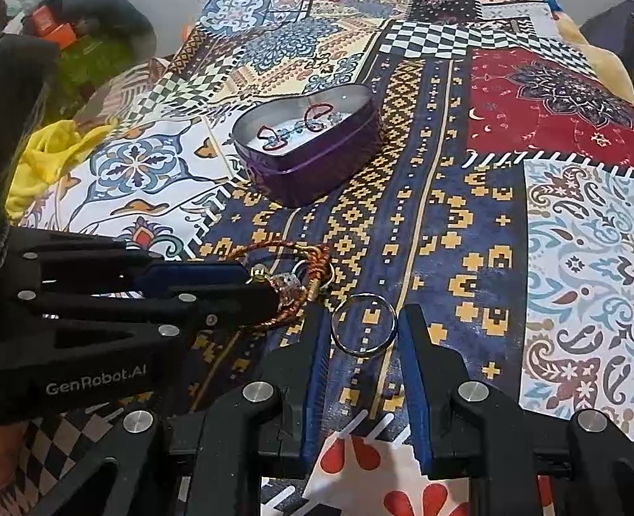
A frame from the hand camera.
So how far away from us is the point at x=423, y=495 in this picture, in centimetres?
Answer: 11
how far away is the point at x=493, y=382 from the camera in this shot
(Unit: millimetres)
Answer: 131
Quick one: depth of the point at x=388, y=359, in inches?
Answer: 6
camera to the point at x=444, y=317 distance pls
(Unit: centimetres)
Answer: 15
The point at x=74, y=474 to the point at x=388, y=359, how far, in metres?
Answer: 0.12
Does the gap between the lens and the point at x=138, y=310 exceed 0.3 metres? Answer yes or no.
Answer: no
